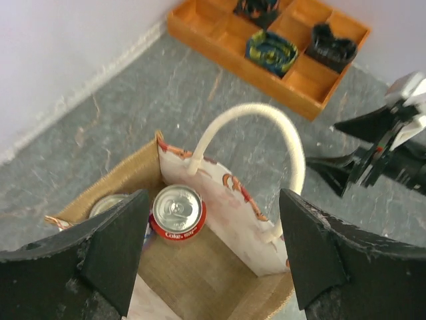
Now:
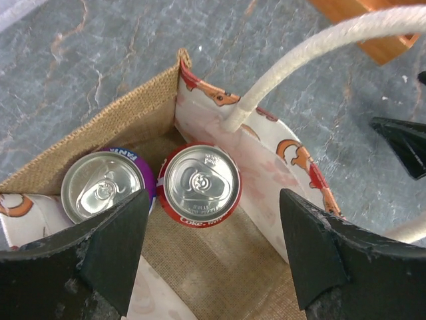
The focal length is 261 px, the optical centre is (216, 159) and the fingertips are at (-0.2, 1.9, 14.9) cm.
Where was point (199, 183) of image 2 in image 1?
[175, 208]
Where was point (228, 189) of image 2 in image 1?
[195, 210]
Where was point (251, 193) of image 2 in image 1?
[220, 220]
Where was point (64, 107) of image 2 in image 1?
[84, 177]
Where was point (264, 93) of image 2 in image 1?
[204, 148]
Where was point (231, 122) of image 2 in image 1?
[191, 168]
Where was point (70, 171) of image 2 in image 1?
[93, 210]
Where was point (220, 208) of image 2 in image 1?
[191, 223]
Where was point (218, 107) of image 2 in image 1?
[182, 160]
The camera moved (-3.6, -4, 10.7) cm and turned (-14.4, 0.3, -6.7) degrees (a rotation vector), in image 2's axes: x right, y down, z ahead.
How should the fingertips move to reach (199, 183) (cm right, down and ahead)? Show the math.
In image 1: (175, 208)
Lens distortion: small
Without the rotation = (175, 208) rotated by (14.4, -0.3, 6.7) degrees = (173, 137)
Disparity in y = 137 - 183 = -46 px
Pixels from centre = 137 - 159 = -22 px
Depth = (focal length * move down - pixels from centre * move ahead) / disparity = (261 * (-4) - (-22) * 10.7) / (-46) = (-1044 - (-235.4)) / (-46) = -808.6 / (-46) = 17.6 cm
Right of the camera = (x - centre x) * depth / focal length = (199 - 216) * 17.6 / 261 = -1.1 cm
Down from the camera = (y - centre y) * depth / focal length = (183 - 159) * 17.6 / 261 = 1.6 cm
From the fingertips = (right, down, depth) - fingertips = (-1.1, 1.6, 17.6) - (-0.2, 1.9, 14.9) = (-0.9, -0.3, 2.7) cm
Is that point where the fingertips would close? no
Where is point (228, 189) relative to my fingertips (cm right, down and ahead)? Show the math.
In image 1: (195, 210)
Lens distortion: small
Without the rotation = (195, 210) rotated by (14.4, -0.3, 6.7) degrees = (192, 141)
Disparity in y = 141 - 189 = -48 px
Pixels from centre = 141 - 159 = -18 px
Depth = (focal length * move down - pixels from centre * move ahead) / disparity = (261 * (-4) - (-18) * 10.7) / (-48) = (-1044 - (-192.6)) / (-48) = -851.4 / (-48) = 17.7 cm
Right of the camera = (x - centre x) * depth / focal length = (228 - 216) * 17.7 / 261 = 0.8 cm
Down from the camera = (y - centre y) * depth / focal length = (189 - 159) * 17.7 / 261 = 2.0 cm
From the fingertips = (right, down, depth) - fingertips = (0.8, 2.0, 17.7) - (-0.2, 1.9, 14.9) = (1.0, 0.1, 2.8) cm
Is that point where the fingertips would close? no
